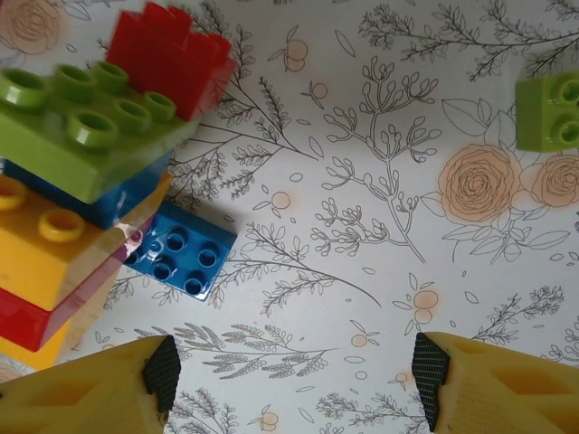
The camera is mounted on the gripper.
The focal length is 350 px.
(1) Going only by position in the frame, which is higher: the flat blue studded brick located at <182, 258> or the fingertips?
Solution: The flat blue studded brick located at <182, 258>.
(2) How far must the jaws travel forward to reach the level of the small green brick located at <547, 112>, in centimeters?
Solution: Around 8.0cm.
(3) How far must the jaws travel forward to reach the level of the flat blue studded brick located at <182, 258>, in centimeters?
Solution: Around 7.1cm.
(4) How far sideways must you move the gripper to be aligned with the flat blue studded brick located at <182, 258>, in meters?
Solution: 0.052m left.
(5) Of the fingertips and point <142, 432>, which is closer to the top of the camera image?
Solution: The fingertips.
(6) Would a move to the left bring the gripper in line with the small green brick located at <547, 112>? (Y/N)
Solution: N.
